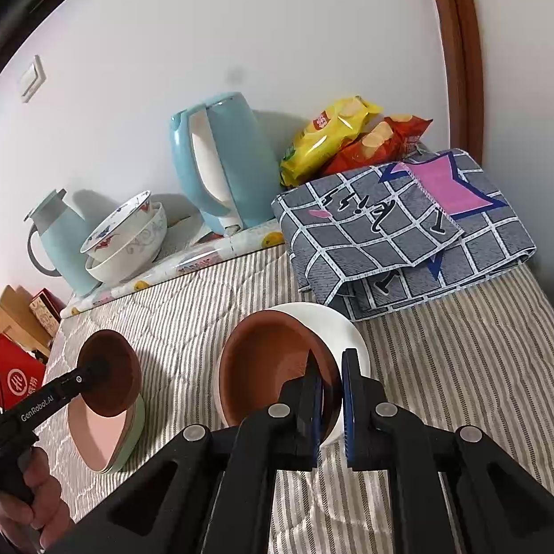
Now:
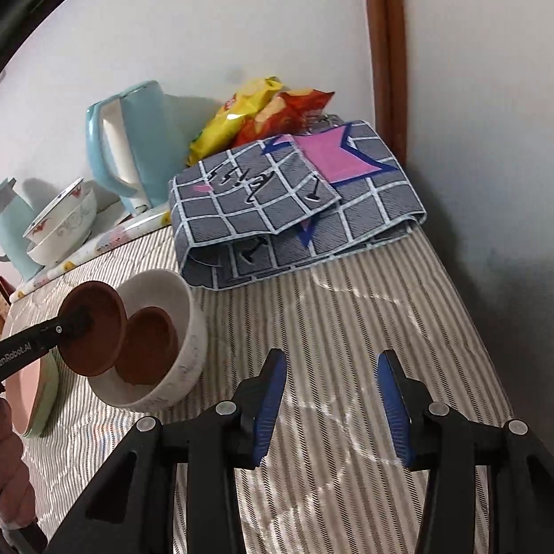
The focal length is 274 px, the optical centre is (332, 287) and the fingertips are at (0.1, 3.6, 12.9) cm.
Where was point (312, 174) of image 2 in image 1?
[433, 206]
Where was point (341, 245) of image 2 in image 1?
[467, 277]
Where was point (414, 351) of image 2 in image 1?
[537, 372]
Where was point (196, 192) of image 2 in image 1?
[314, 217]
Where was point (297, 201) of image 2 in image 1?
[424, 233]
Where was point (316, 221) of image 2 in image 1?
[443, 253]
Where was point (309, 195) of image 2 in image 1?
[434, 227]
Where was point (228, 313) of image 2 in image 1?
[370, 344]
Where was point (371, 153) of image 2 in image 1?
[479, 185]
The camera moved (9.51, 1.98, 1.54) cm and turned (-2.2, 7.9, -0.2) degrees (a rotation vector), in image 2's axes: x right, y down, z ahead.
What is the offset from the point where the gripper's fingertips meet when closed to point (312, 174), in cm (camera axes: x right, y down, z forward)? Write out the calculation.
In image 1: (433, 206)
Lens distortion: too large to triangulate
Estimated depth ~ 27.2 cm
Right of the camera ~ -2.2 cm
Down from the camera ~ -12.0 cm
From the fingertips = (right, down, depth) - fingertips = (-2.2, -12.0, 27.2) - (0.1, 3.6, 12.9) = (-2.3, -15.6, 14.3) cm
Between the fingers? no
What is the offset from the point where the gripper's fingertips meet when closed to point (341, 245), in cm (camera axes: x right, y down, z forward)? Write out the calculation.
In image 1: (467, 277)
Lens distortion: too large to triangulate
Estimated depth ~ 25.9 cm
Right of the camera = (x - centre x) * depth / focal length = (341 - 332) * 25.9 / 274 = 0.9 cm
Down from the camera = (y - centre y) * depth / focal length = (245 - 287) * 25.9 / 274 = -4.0 cm
From the fingertips = (right, down, depth) - fingertips = (0.9, -4.0, 25.9) - (0.1, 3.6, 12.9) = (0.8, -7.6, 13.0) cm
Between the fingers? no
